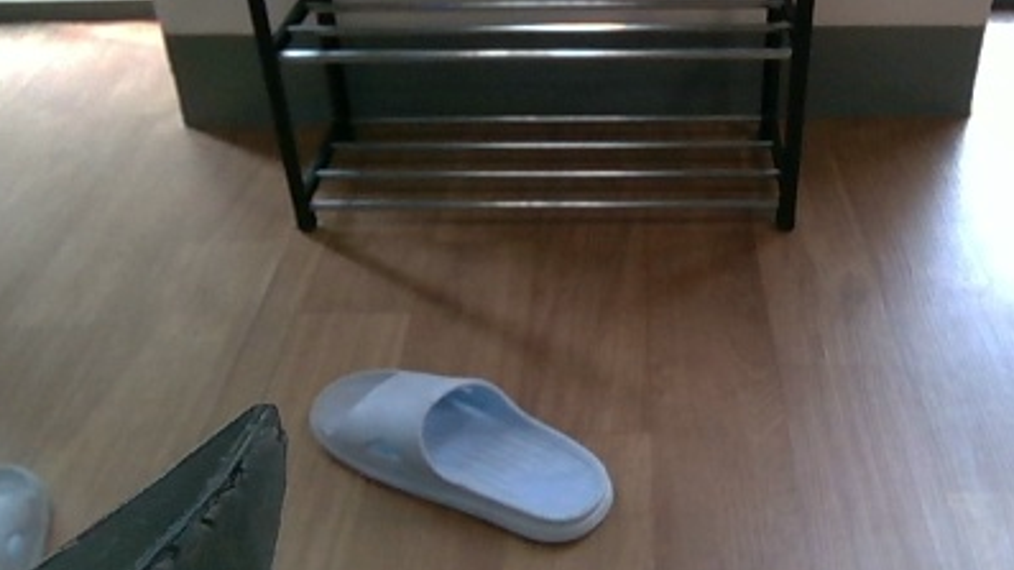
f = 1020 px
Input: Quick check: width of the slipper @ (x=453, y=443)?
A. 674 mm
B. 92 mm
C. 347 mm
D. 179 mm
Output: B
